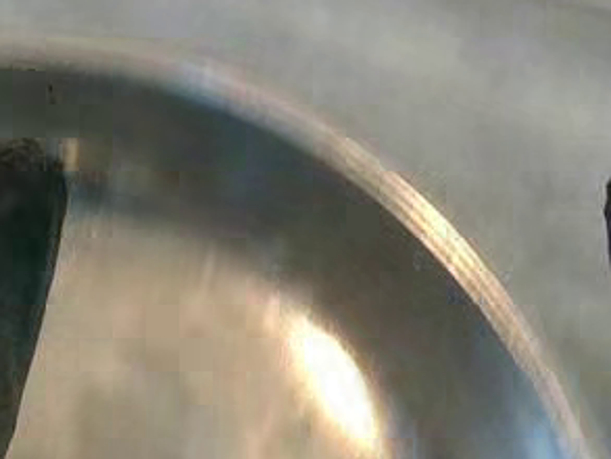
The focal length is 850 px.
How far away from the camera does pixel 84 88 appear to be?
0.168 metres

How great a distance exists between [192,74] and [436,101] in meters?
0.063

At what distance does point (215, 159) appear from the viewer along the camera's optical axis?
6.60 inches

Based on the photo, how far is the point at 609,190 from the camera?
100mm

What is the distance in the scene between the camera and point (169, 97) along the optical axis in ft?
0.567

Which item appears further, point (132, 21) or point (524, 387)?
point (132, 21)

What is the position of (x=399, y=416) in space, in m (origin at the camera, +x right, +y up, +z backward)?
(0.016, -0.032, -0.152)

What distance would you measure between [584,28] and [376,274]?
5.13 inches

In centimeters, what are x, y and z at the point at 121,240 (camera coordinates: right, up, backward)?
(-3.4, -0.2, -15.6)

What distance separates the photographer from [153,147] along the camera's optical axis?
16.6cm

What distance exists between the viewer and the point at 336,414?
0.493 feet

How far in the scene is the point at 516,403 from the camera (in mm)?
153

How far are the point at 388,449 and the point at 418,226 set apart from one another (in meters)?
0.045

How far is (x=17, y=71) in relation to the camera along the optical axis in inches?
6.47

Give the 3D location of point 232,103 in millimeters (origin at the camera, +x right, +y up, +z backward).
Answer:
(-16, 27, -178)

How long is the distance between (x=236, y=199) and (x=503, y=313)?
5.5 cm

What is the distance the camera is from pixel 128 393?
14.3 cm

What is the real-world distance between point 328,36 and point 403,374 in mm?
97

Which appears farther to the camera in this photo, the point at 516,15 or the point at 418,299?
the point at 516,15
